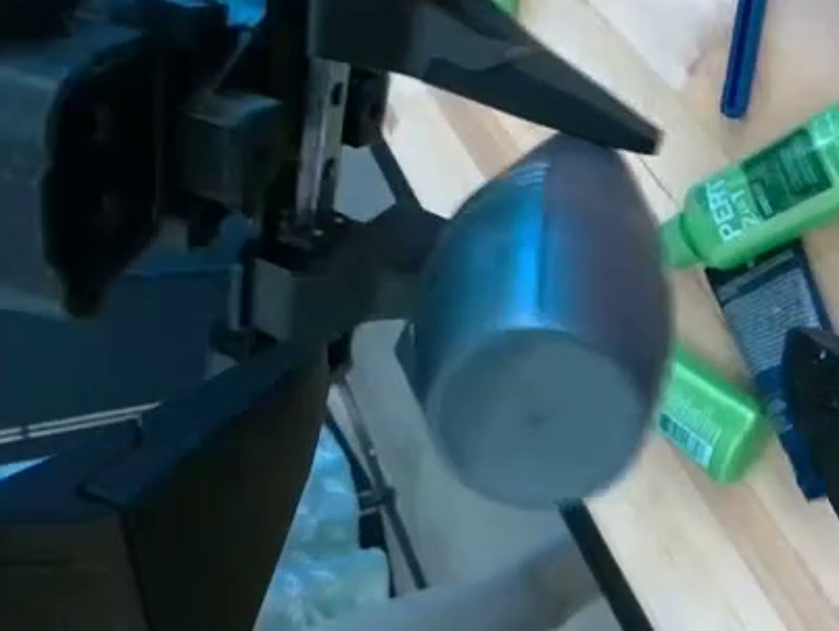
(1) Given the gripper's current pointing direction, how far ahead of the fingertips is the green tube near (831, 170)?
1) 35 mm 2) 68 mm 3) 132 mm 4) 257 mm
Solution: 3)
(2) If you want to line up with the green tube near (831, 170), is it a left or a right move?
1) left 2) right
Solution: 2)
